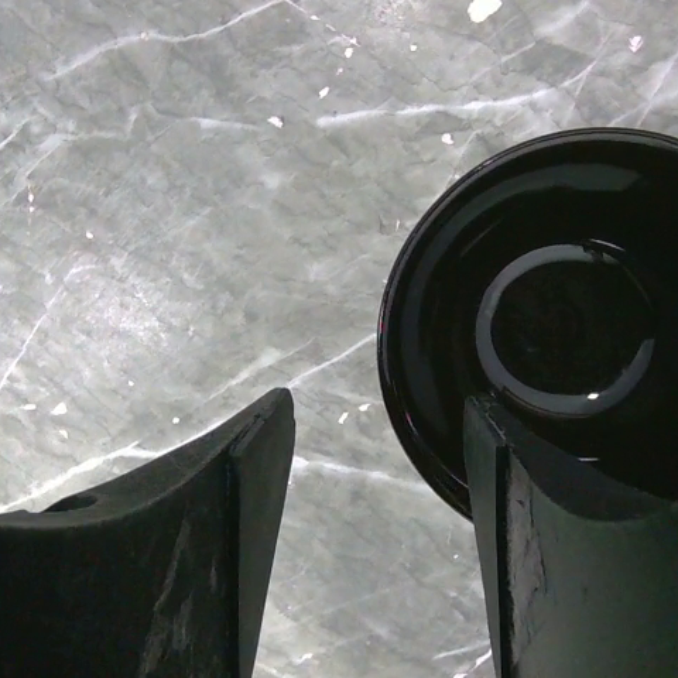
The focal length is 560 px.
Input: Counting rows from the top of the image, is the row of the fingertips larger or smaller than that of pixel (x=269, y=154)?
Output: Larger
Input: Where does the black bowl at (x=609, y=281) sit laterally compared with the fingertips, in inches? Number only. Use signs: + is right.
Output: 2.8
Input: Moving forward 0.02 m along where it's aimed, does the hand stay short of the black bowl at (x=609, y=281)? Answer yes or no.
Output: Yes
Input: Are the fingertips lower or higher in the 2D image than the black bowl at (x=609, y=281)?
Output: Lower
